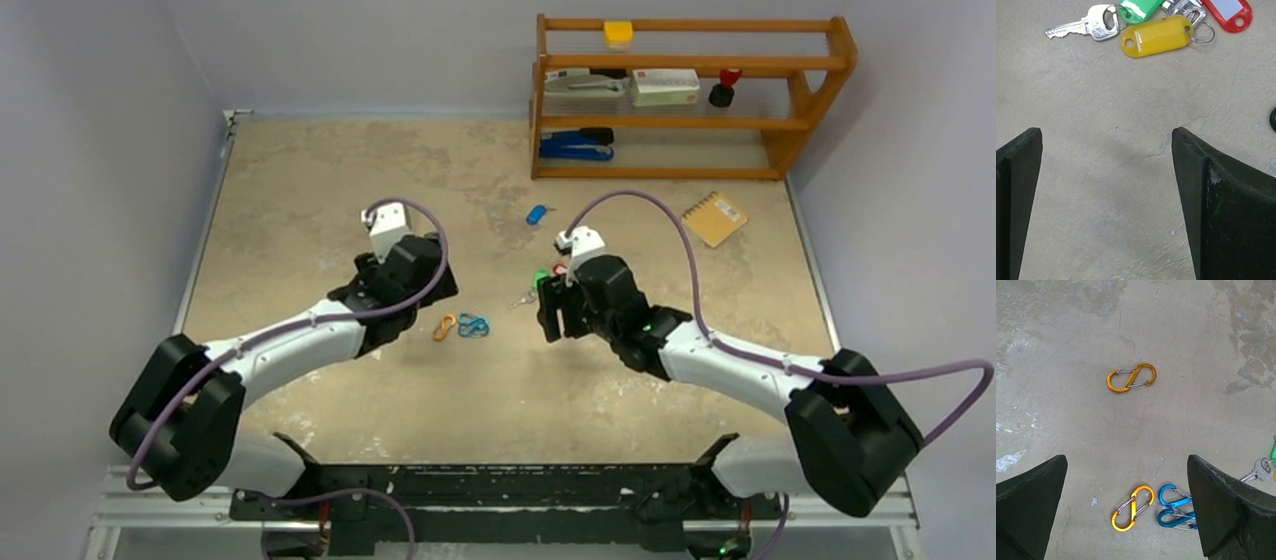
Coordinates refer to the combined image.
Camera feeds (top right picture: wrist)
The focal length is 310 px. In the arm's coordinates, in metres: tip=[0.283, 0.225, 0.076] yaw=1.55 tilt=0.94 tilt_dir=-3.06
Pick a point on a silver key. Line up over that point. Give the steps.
Silver key: at (1088, 24)
Going straight down, the gripper lands at: (1120, 127)
Offset right in the image: about -0.021 m
Offset up in the image: about 0.072 m
Image right, in the arm's axes = (cos(yaw), sin(yaw)) = (cos(1.55), sin(1.55)) = (0.021, 1.000)
Image up, in the arm's axes = (-sin(yaw), cos(yaw)) = (-1.000, 0.021)
Move = offset right * image right + offset up * image up = -0.021 * (0.021, 1.000) + 0.072 * (-1.000, 0.021) = (-0.072, -0.019) m
New position = tip + move = (0.283, 0.225) + (-0.072, -0.019) = (0.211, 0.206) m
Length of the move = sqrt((-0.072)^2 + (-0.019)^2) = 0.074 m
Lined up to begin with (within 0.02 m)? 0.074 >= 0.02, so no
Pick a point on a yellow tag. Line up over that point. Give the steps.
Yellow tag: at (1156, 37)
Going straight down, the gripper lands at: (1120, 127)
Offset right in the image: about 0.026 m
Offset up in the image: about 0.061 m
Image right, in the arm's axes = (cos(yaw), sin(yaw)) = (cos(1.55), sin(1.55)) = (0.021, 1.000)
Image up, in the arm's axes = (-sin(yaw), cos(yaw)) = (-1.000, 0.021)
Move = offset right * image right + offset up * image up = 0.026 * (0.021, 1.000) + 0.061 * (-1.000, 0.021) = (-0.060, 0.027) m
New position = tip + move = (0.283, 0.225) + (-0.060, 0.027) = (0.223, 0.252) m
Length of the move = sqrt((-0.060)^2 + 0.027^2) = 0.066 m
Lined up to begin with (within 0.02 m)? 0.066 >= 0.02, so no
